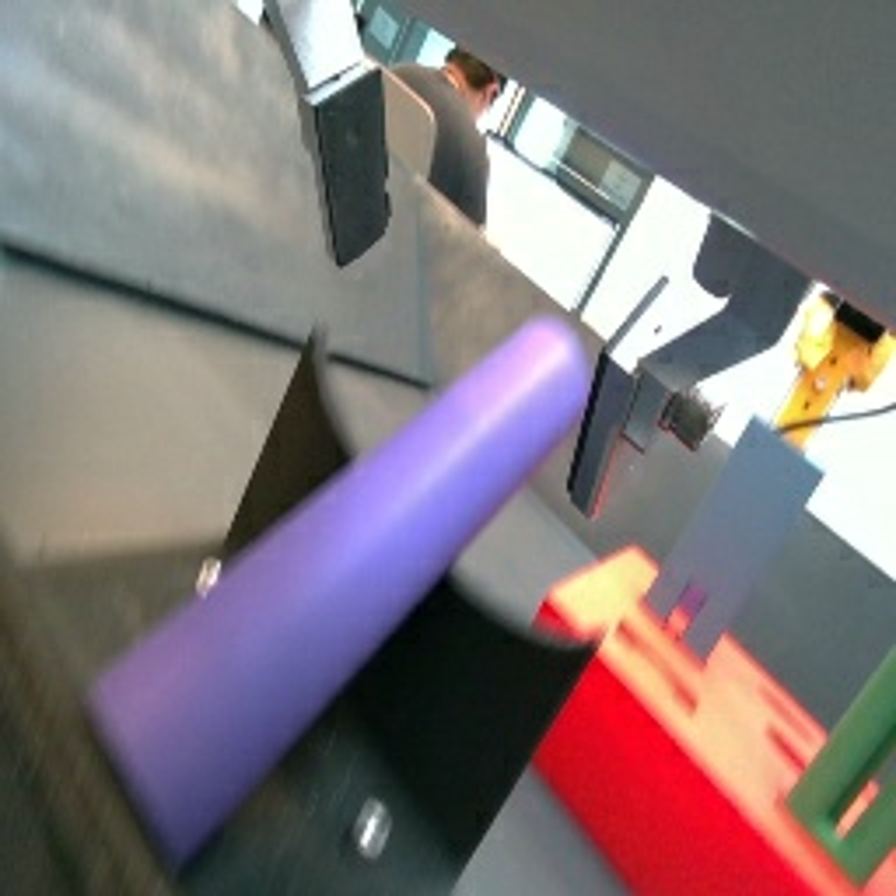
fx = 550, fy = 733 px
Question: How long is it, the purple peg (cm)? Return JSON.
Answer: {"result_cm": 14.9}

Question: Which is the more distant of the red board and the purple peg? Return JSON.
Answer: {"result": "red board"}

